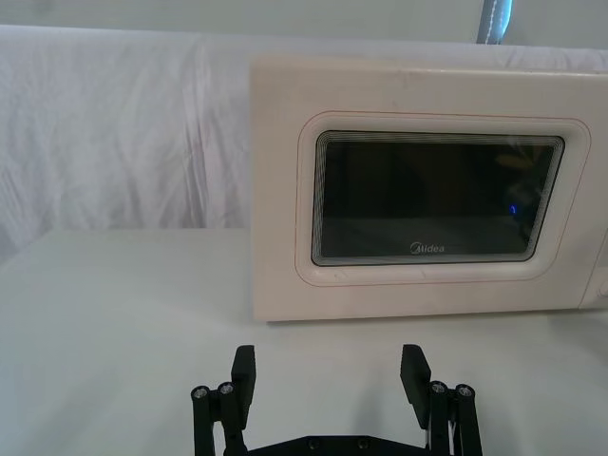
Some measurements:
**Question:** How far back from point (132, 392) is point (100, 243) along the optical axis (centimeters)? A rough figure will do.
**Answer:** ~26 cm

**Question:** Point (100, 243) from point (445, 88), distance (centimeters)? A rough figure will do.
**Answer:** ~53 cm

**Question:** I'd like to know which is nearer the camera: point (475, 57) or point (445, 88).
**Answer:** Point (445, 88)

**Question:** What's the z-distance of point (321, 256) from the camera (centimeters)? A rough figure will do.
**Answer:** ~35 cm

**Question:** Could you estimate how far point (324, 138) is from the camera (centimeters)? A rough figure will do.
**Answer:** ~31 cm

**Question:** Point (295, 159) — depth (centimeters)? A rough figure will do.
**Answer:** ~31 cm

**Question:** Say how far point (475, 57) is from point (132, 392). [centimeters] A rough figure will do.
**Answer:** ~70 cm

